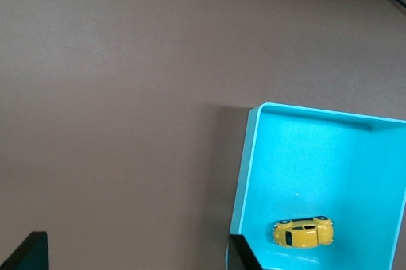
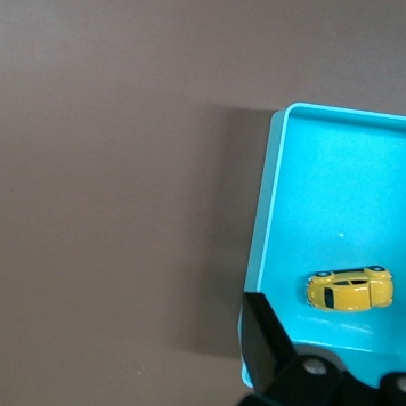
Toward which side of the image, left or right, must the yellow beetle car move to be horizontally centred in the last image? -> left
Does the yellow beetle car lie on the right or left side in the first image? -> right
